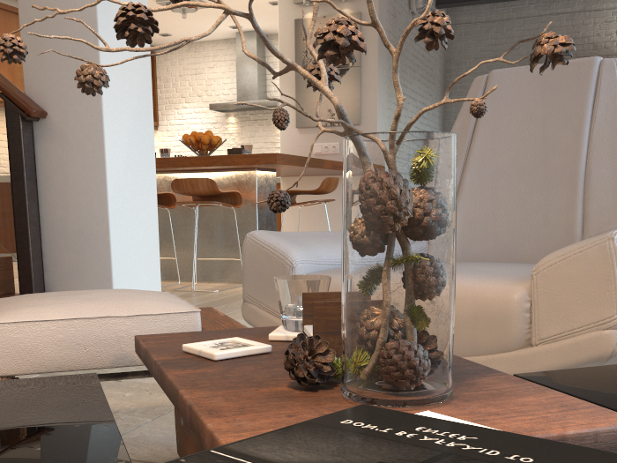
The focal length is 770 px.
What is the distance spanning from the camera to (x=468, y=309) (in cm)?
165

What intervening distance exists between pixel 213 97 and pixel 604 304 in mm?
10015

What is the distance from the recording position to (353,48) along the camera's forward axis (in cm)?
79

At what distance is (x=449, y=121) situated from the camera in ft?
34.8

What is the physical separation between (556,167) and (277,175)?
511 cm

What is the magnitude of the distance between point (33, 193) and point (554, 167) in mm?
2543

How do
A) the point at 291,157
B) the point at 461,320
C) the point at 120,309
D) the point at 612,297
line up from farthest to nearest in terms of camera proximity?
the point at 291,157 → the point at 461,320 → the point at 612,297 → the point at 120,309

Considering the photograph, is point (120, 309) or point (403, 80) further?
point (403, 80)

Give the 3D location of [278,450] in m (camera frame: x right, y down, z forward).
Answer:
(-0.02, 0.12, 0.42)

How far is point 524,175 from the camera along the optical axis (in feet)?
7.66

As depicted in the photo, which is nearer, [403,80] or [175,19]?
[403,80]

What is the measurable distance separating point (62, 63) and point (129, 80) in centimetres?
32

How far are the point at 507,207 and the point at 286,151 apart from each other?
5631 millimetres

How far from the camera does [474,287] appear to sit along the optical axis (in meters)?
1.66

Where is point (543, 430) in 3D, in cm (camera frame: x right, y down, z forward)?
(22, 18, 70)

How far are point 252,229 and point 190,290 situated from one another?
72cm

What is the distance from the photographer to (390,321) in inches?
30.2

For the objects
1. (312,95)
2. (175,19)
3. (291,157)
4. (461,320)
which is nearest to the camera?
(461,320)

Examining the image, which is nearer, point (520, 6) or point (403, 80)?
point (403, 80)

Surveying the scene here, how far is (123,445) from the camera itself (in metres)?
0.88

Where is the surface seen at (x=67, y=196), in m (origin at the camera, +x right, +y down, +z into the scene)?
(-1.17, -0.17, 3.77)

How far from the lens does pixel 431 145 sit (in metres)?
0.77

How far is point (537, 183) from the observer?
2.30 meters
